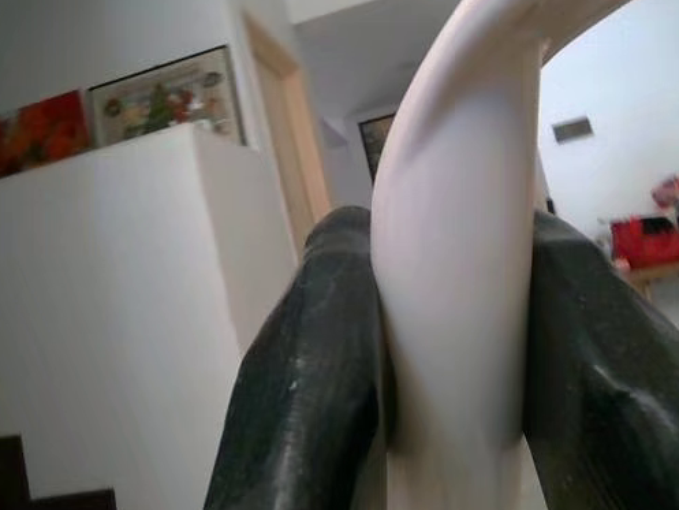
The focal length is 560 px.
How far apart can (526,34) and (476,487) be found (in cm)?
6.0

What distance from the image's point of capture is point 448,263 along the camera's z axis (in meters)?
0.065

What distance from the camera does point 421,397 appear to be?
0.071m

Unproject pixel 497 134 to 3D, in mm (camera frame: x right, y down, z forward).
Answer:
(18, -14, 61)

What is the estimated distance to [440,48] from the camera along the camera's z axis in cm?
6.0

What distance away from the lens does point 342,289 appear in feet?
0.215

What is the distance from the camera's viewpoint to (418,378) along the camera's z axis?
0.070 m

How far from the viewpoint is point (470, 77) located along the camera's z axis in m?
0.058

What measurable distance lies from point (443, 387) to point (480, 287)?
14 mm

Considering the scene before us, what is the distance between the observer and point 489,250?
6.4 centimetres

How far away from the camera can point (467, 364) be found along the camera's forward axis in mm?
68

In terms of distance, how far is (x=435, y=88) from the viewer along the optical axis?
59 millimetres

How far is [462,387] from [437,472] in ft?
0.048

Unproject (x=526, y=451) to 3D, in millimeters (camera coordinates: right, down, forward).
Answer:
(26, 27, 77)

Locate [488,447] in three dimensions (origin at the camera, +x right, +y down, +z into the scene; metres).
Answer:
(0.020, 0.026, 0.074)
